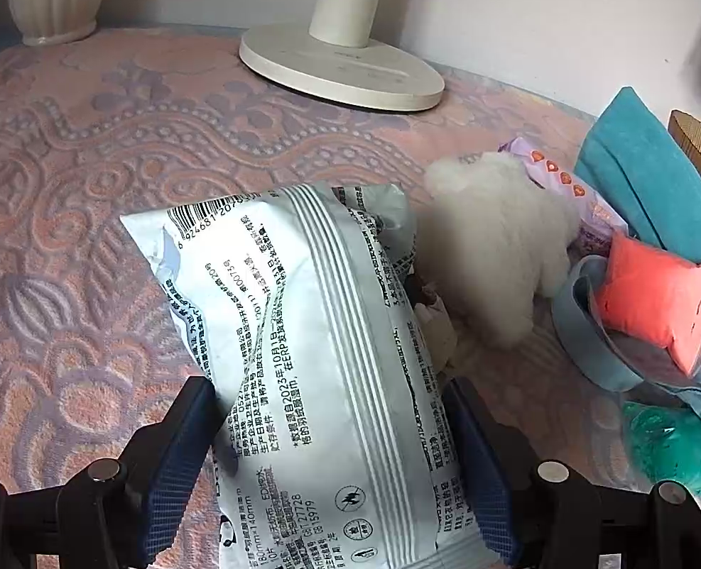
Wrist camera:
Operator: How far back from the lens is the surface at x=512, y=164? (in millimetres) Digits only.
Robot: 197
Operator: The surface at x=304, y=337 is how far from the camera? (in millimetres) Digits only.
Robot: 92
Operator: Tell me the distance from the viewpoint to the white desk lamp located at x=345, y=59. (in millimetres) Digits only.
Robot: 282
